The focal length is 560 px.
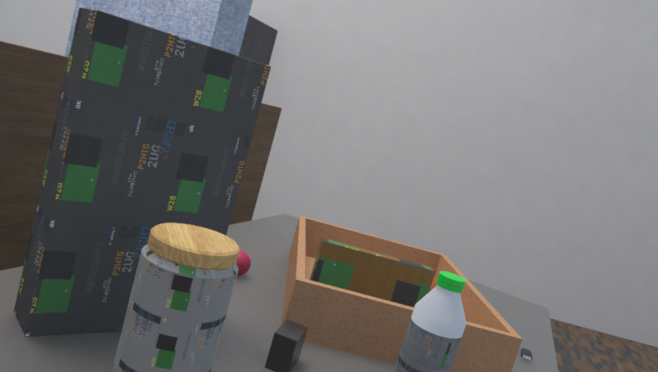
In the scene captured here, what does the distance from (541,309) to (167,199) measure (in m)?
0.926

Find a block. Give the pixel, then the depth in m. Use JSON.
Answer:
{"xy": [286, 347], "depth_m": 0.600}

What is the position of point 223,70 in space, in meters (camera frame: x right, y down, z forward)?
(-0.110, -0.121, 0.583)

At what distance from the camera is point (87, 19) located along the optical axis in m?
0.506

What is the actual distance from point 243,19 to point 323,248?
3.880ft

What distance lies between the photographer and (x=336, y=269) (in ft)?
2.607

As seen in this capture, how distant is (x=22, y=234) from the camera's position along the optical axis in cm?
78.8

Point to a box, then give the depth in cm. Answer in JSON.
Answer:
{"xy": [131, 165], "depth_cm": 55.0}

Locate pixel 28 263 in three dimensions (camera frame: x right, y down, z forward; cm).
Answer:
(-29.8, 7.7, 55.0)

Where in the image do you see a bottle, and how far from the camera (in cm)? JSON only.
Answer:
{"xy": [432, 336], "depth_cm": 60.0}

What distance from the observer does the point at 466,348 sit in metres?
0.714

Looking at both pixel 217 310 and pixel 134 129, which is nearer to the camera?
pixel 217 310

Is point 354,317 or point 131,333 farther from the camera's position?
point 354,317

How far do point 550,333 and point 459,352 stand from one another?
423 mm

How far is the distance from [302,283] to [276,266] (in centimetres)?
28.9

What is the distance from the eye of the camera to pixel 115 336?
582mm

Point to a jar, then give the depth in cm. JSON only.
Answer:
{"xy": [176, 308], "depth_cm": 43.9}

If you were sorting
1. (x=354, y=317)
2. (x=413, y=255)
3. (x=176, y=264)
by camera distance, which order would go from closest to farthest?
(x=176, y=264) < (x=354, y=317) < (x=413, y=255)

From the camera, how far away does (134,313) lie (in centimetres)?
45.0

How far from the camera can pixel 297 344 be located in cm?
60.3

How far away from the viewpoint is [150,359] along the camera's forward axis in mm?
444
